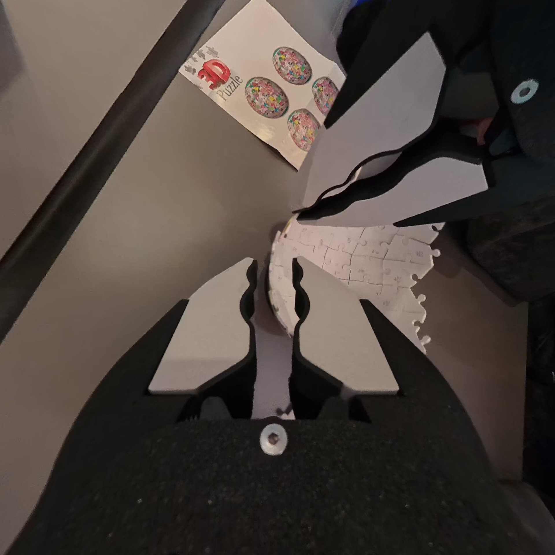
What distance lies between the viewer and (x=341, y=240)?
206mm

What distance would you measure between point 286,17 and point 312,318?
35.1 cm

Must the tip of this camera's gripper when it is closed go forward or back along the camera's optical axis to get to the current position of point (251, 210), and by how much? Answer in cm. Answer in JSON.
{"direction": "forward", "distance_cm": 6.9}

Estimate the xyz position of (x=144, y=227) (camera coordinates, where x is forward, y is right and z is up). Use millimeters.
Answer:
(176, -101, 38)

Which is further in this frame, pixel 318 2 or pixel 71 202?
pixel 318 2

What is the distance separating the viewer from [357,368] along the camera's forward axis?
68 mm

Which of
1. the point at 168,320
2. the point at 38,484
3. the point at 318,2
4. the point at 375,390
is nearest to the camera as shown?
the point at 375,390

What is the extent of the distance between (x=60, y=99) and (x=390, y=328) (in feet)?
0.840

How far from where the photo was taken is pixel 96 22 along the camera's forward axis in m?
0.182

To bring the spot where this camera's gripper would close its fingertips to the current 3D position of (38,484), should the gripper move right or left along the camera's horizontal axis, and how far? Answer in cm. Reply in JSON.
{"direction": "left", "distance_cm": 13.8}

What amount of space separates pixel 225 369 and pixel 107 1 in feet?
0.987

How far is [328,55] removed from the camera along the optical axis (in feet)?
0.909

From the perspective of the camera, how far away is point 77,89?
6.73 inches

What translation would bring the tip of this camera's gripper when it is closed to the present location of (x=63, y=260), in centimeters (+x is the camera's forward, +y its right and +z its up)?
(1.1, -14.1, 0.2)

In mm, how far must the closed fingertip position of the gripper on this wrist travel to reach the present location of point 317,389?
86

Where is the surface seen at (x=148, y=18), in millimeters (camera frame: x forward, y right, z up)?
(199, -110, 221)

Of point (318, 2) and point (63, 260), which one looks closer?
point (63, 260)

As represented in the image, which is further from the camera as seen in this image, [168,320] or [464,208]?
[464,208]

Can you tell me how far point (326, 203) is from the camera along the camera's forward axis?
0.137 m

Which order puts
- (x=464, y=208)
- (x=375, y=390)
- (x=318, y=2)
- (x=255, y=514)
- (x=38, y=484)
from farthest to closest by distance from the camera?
1. (x=318, y=2)
2. (x=38, y=484)
3. (x=464, y=208)
4. (x=375, y=390)
5. (x=255, y=514)

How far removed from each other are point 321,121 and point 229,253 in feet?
0.615

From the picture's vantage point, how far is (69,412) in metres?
0.145

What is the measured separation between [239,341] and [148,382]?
0.027m

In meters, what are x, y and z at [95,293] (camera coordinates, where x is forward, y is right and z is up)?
(0.159, -0.124, -0.011)

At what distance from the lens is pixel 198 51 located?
0.697 feet

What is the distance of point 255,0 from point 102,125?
0.221 meters

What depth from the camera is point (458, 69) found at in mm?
77
